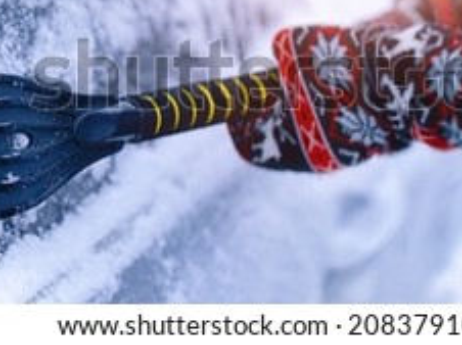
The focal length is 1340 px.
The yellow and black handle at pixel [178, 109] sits 101.6 centimetres from the camera.
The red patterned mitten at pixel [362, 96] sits 105.7 centimetres from the camera.
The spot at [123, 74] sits 111.5 centimetres from the camera.
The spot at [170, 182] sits 113.5 centimetres from the camera.
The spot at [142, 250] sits 106.7 centimetres from the camera.
